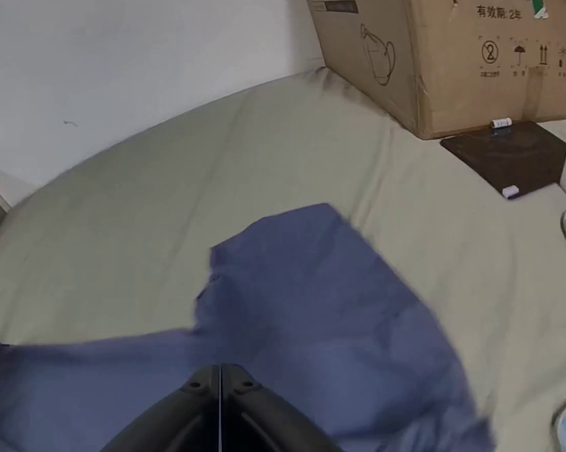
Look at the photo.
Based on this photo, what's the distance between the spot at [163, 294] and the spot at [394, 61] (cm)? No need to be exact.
It's about 52cm.
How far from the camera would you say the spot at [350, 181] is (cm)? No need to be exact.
It's roughly 41cm from the lens.
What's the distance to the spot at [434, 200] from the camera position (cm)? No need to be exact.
The spot at [434, 200] sits about 35cm away.
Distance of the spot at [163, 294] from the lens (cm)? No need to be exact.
The depth is 33cm.
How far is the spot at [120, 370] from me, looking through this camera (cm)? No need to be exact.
About 26cm from the camera.
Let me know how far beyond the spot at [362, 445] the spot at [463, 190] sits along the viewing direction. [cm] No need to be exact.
17cm behind.
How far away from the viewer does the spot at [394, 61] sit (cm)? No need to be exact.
I'd estimate 44cm.
